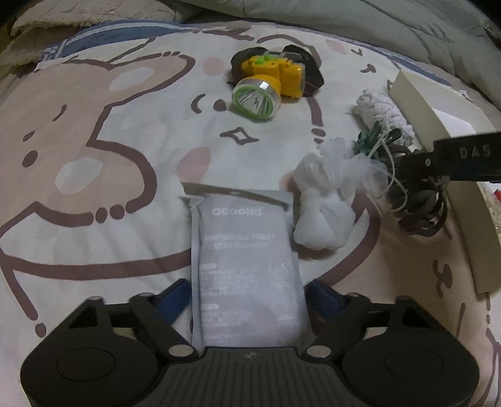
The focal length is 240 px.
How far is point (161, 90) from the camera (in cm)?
23.3
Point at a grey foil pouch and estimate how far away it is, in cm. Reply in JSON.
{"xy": [249, 301], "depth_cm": 12.6}
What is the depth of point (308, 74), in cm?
22.7
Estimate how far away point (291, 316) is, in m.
0.126
